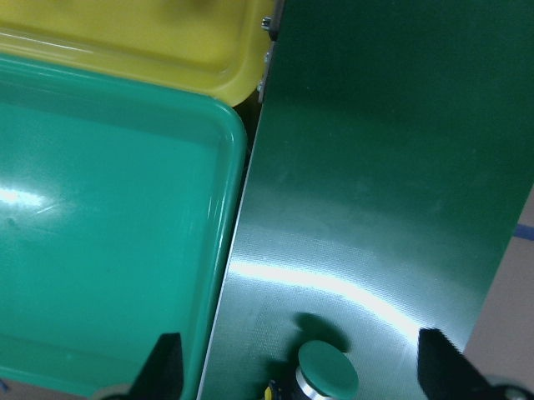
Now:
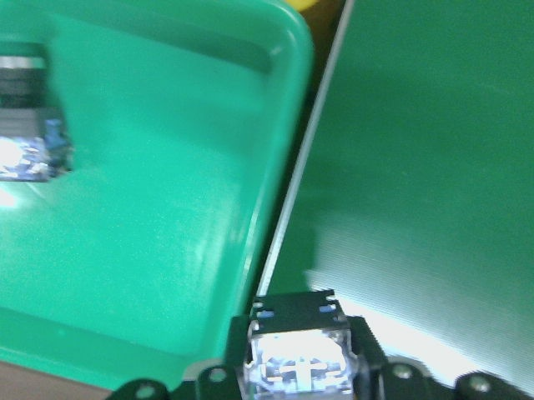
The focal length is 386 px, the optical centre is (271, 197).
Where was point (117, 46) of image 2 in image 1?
[92, 133]
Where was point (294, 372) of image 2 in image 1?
out of view
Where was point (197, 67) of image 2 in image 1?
[158, 146]
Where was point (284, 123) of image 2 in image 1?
[227, 192]
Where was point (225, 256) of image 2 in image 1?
[197, 291]
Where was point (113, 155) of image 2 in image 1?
[99, 217]
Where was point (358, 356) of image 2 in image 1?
on the gripper
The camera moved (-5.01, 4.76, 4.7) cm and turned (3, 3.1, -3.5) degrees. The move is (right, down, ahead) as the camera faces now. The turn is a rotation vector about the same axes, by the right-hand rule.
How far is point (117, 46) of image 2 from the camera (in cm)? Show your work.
Match in image 1: (92, 133)
Lens distortion: small
With the camera's turn undone = (92, 133) rotated by (-3, -3.1, 3.5) degrees = (71, 141)
Parallax in y = 141 - 46 = 95 px
Pixels from centre = 141 - 197 = -56 px
Depth = (focal length × move down - pixels from centre × move ahead) / parallax = (386 × 4.76 - (-56) × 4.7) / 95 = (1837.36 - (-263.2)) / 95 = 2100.56 / 95 = 22.1 cm
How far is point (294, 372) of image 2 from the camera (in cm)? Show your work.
Match in image 1: out of view, so can't triangulate
Depth by eye ≈ 11.7 cm
